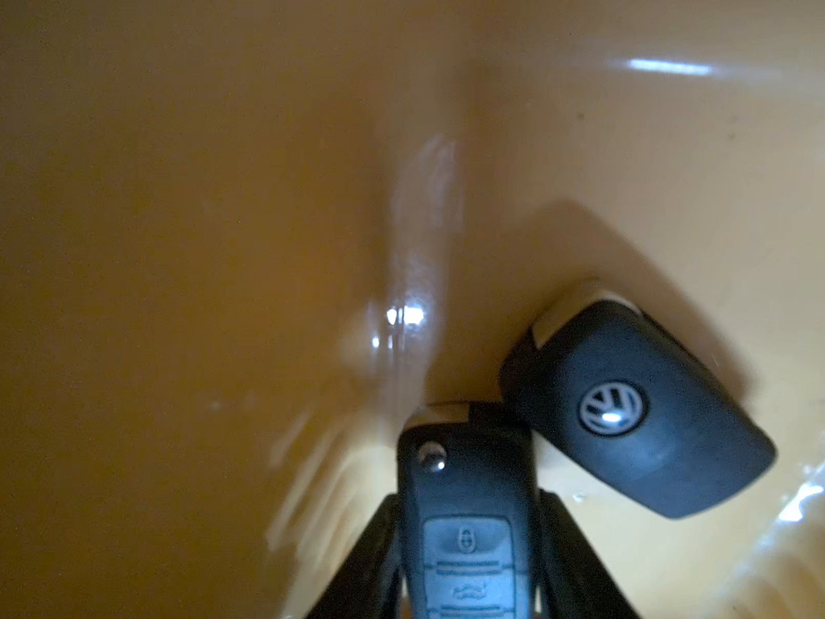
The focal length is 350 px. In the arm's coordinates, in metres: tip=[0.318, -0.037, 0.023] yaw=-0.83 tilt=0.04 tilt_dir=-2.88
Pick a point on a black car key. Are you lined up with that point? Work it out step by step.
Black car key: at (466, 535)
Where the gripper would land: (464, 509)
Gap right in the image ≈ 0.001 m
Gap up in the image ≈ 0.011 m, ignoring height (the point only appears below the landing spot because of the viewpoint)
Image right, in the arm's axes = (cos(yaw), sin(yaw)) = (cos(-0.83), sin(-0.83)) = (0.675, -0.738)
Image up, in the arm's axes = (-sin(yaw), cos(yaw)) = (0.738, 0.675)
Move = gap right × image right + gap up × image up = 0.001 × (0.675, -0.738) + 0.011 × (0.738, 0.675) = (0.009, 0.007) m
Goal = tip + move = (0.318, -0.037) + (0.009, 0.007) = (0.327, -0.030) m
Length of the move = √(0.009² + 0.007²) = 0.011 m
Lined up (within 0.02 m)? 0.011 < 0.02, so yes
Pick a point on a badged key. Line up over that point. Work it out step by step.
Badged key: at (637, 412)
Where the gripper would land: (464, 509)
Gap right in the image ≈ 0.039 m
Gap up in the image ≈ 0.035 m
Image right, in the arm's axes = (cos(yaw), sin(yaw)) = (cos(-0.83), sin(-0.83)) = (0.675, -0.738)
Image up, in the arm's axes = (-sin(yaw), cos(yaw)) = (0.738, 0.675)
Move = gap right × image right + gap up × image up = 0.039 × (0.675, -0.738) + 0.035 × (0.738, 0.675) = (0.052, -0.005) m
Goal = tip + move = (0.318, -0.037) + (0.052, -0.005) = (0.370, -0.042) m
Length of the move = √(0.052² + (-0.005)²) = 0.052 m
Lined up already (within 0.02 m)? 0.052 ≥ 0.02, so no
